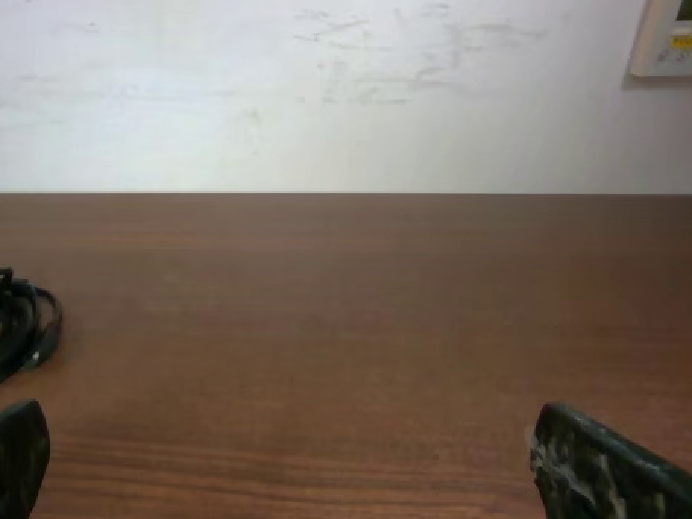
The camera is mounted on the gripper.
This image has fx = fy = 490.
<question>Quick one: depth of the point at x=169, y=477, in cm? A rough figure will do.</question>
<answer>27</answer>
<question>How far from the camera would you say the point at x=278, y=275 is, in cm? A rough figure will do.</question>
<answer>46</answer>
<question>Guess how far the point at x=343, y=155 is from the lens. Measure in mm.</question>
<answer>606</answer>
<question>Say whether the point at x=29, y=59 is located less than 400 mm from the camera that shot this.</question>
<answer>No</answer>
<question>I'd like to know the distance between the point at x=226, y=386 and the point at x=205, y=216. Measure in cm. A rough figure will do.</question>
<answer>28</answer>
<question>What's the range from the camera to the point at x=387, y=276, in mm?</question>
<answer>466</answer>
